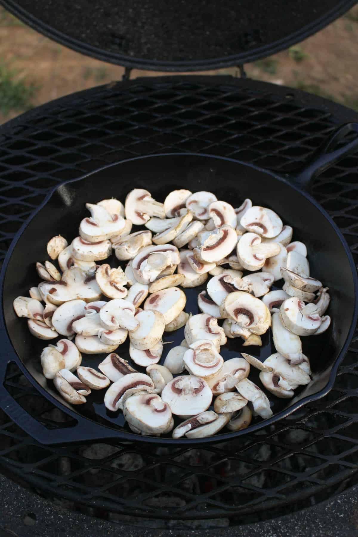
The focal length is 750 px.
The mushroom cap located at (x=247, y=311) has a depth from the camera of 74 centimetres.
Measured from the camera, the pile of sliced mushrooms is 76 centimetres away.
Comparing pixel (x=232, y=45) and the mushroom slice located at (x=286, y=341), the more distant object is pixel (x=232, y=45).
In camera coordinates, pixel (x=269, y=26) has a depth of 93 centimetres.
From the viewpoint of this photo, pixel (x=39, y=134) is 91 centimetres away.
